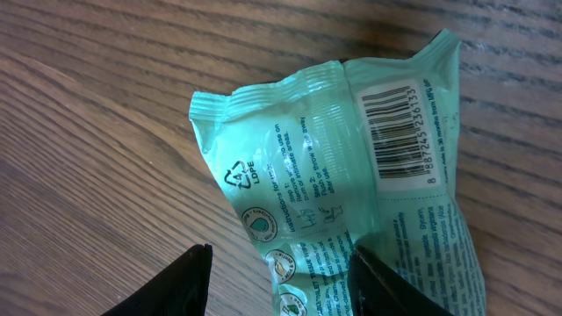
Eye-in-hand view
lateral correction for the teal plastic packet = right
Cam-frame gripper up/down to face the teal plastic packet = up
